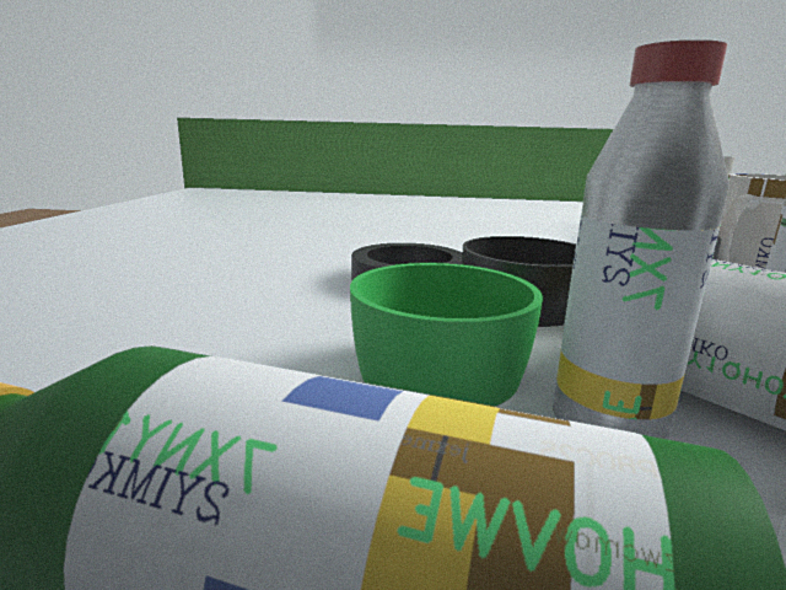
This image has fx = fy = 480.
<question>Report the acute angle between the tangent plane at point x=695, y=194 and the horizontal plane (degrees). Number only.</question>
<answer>90</answer>
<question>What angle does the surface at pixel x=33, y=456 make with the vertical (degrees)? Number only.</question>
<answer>43</answer>
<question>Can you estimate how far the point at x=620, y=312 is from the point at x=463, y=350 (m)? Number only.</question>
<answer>0.07</answer>
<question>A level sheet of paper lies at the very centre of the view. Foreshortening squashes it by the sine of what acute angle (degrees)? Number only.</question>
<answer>18</answer>
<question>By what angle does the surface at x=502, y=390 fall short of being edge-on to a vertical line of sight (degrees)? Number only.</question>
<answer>12</answer>
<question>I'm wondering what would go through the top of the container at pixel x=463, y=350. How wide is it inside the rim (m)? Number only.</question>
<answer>0.09</answer>
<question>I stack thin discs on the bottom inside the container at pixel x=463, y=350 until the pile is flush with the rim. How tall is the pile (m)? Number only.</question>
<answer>0.05</answer>
